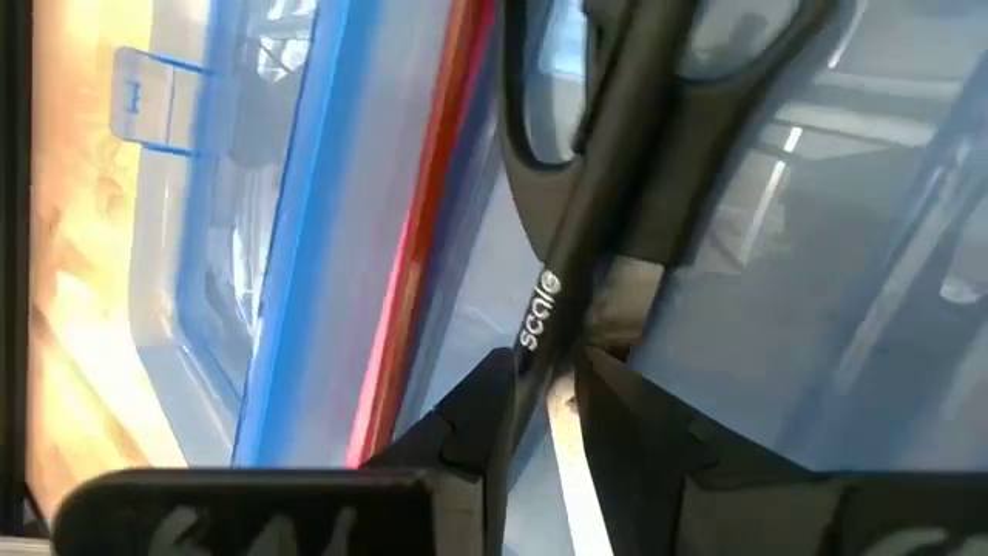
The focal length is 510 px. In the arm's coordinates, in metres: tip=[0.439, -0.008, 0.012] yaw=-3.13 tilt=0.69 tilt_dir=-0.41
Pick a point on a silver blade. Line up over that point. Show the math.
Silver blade: pixel (575, 473)
Spot straight below the gripper: (545, 366)
Offset right in the picture ~ 0.004 m
Offset up in the picture ~ -0.026 m
Picture right, in the arm's axes = (cos(yaw), sin(yaw)) = (cos(-3.13), sin(-3.13)) = (-1.000, -0.012)
Picture up, in the arm's axes = (-sin(yaw), cos(yaw)) = (0.012, -1.000)
Move = offset right * picture right + offset up * picture up = 0.004 * (-1.000, -0.012) + (-0.026) * (0.012, -1.000) = (-0.004, 0.026) m
Goal = tip + move = (0.439, -0.008) + (-0.004, 0.026) = (0.435, 0.018) m
Length of the move = sqrt((-0.004)**2 + 0.026**2) = 0.026 m
Lined up before the move (within 0.02 m)? 0.026 >= 0.02, so no
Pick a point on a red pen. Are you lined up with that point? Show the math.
Red pen: pixel (419, 264)
Spot straight below the gripper: (545, 366)
Offset right in the picture ~ -0.043 m
Offset up in the picture ~ 0.020 m
Picture right, in the arm's axes = (cos(yaw), sin(yaw)) = (cos(-3.13), sin(-3.13)) = (-1.000, -0.012)
Picture up, in the arm's axes = (-sin(yaw), cos(yaw)) = (0.012, -1.000)
Move = offset right * picture right + offset up * picture up = -0.043 * (-1.000, -0.012) + 0.020 * (0.012, -1.000) = (0.043, -0.019) m
Goal = tip + move = (0.439, -0.008) + (0.043, -0.019) = (0.482, -0.027) m
Length of the move = sqrt(0.043**2 + (-0.019)**2) = 0.047 m
Lined up (within 0.02 m)? 0.047 >= 0.02, so no
